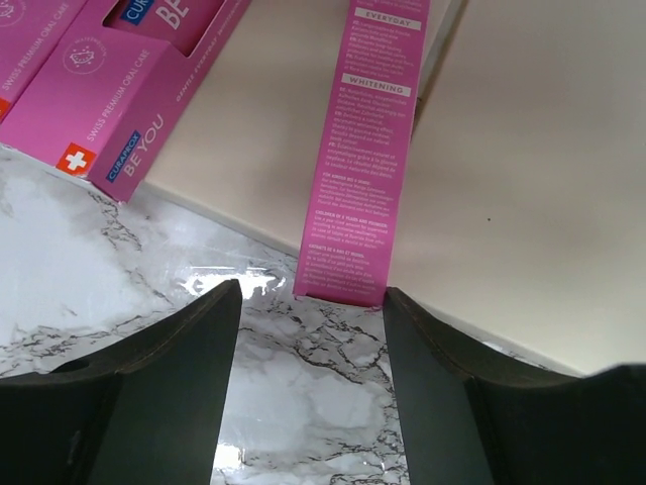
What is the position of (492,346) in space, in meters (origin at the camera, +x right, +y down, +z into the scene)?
(0.076, 0.045, 0.181)

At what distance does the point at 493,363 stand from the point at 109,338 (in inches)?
7.21

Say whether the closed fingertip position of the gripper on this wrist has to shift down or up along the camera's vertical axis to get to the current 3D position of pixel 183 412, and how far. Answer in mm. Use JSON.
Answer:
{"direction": "down", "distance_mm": 21}

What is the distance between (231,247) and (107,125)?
0.08 m

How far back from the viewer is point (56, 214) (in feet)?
0.65

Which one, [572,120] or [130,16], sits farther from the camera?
[572,120]

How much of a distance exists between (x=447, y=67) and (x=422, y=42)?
48 millimetres

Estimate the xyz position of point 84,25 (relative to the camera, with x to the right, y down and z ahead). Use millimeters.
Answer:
(-92, -84, 149)

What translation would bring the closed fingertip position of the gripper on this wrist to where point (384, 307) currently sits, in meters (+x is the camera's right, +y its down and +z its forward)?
(0.028, 0.004, -0.001)

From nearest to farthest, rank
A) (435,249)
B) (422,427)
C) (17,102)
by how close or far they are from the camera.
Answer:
(422,427) < (17,102) < (435,249)

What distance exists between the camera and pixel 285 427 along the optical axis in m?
0.19

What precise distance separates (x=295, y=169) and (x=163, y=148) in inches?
2.39

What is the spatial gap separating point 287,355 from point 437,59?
16.7 centimetres

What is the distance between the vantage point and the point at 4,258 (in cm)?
19.5

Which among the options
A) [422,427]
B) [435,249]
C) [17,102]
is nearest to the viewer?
[422,427]

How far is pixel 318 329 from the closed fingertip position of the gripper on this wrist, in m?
0.06

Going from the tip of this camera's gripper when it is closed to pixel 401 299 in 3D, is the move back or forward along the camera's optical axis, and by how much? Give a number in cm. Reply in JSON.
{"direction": "back", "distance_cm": 2.3}

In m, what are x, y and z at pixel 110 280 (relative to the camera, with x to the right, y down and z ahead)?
(-0.108, 0.017, 0.197)

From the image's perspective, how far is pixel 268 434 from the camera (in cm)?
19.3

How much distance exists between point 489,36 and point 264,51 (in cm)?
11.5

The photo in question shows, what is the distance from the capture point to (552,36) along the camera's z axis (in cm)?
20.4

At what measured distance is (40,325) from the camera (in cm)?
19.2

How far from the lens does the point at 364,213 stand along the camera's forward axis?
5.74 inches

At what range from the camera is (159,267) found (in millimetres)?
200

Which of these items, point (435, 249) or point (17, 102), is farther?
point (435, 249)

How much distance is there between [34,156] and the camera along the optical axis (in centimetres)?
14.0

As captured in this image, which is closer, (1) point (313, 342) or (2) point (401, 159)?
(2) point (401, 159)
